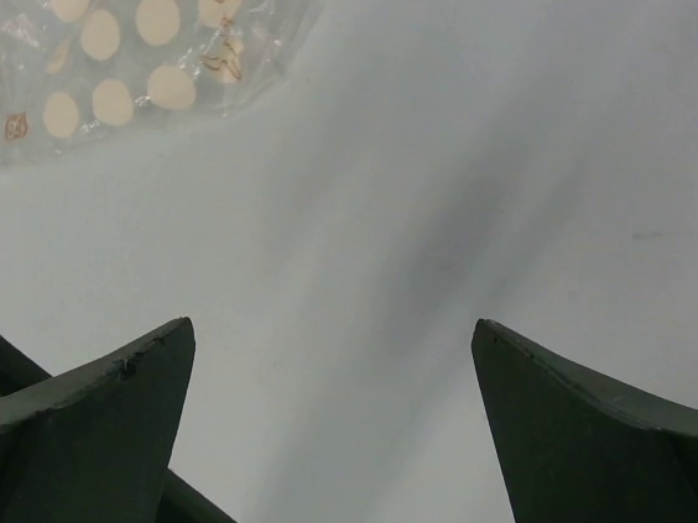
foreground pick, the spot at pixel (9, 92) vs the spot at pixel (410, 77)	The spot at pixel (410, 77)
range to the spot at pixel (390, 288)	29.9cm
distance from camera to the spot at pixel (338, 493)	31.3cm
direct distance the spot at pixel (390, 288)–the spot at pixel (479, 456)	11.5cm
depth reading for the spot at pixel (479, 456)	29.0cm
